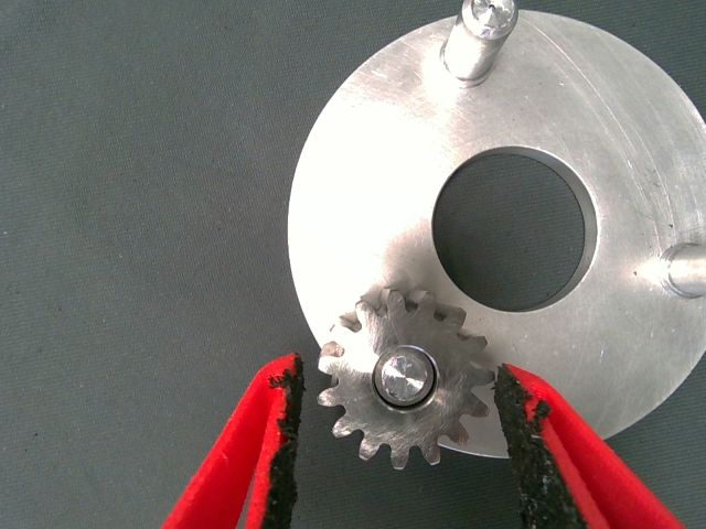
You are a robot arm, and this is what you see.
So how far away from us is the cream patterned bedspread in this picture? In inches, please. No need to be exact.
not in view
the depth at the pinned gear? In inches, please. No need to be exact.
4 in
